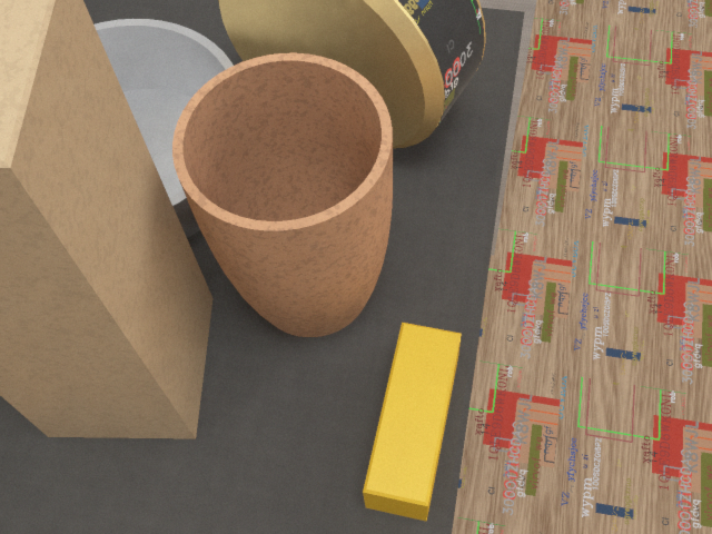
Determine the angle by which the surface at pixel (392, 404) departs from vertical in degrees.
89

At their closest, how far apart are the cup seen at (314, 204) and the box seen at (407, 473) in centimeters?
1.3

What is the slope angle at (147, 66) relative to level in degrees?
74

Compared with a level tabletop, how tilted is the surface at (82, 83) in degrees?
90

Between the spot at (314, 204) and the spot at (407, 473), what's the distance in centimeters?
9.2

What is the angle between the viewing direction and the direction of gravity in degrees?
29

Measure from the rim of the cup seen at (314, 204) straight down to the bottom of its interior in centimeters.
7.6

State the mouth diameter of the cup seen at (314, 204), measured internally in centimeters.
4.9

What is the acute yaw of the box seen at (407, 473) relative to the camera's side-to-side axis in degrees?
77

